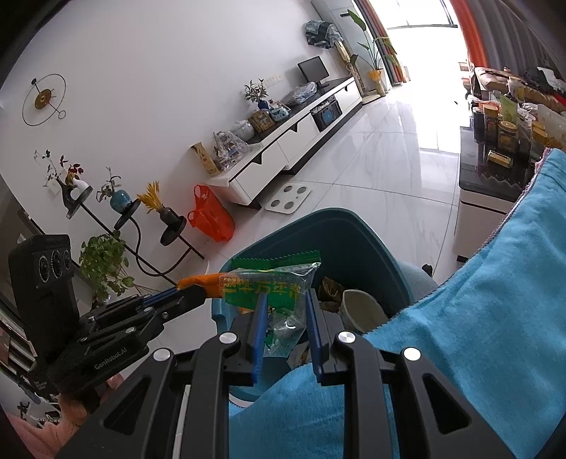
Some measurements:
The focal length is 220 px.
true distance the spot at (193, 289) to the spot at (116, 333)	7.3 cm
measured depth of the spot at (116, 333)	9.8 cm
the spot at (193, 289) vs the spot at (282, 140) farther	the spot at (282, 140)
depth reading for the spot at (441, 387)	4.6 cm
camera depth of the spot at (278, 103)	163.1 cm
